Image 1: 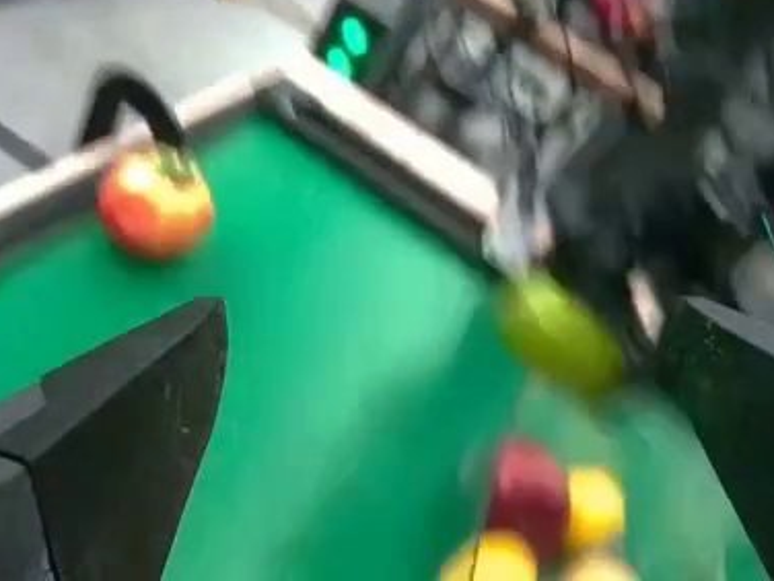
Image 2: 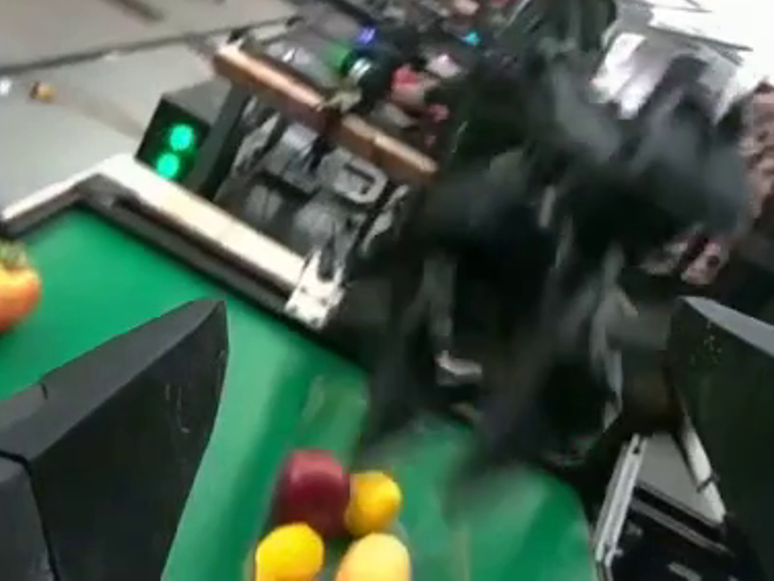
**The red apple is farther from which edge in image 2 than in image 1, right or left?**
Right.

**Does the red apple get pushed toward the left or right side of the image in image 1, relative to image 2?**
Right.

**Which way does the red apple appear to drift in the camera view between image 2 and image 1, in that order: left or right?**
Right.

